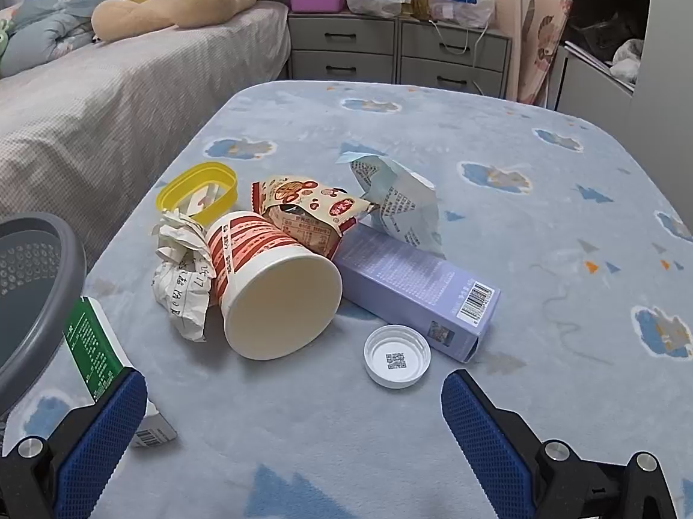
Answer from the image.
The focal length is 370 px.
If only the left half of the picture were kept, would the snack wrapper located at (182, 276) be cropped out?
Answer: no
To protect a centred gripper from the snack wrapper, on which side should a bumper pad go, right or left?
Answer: left
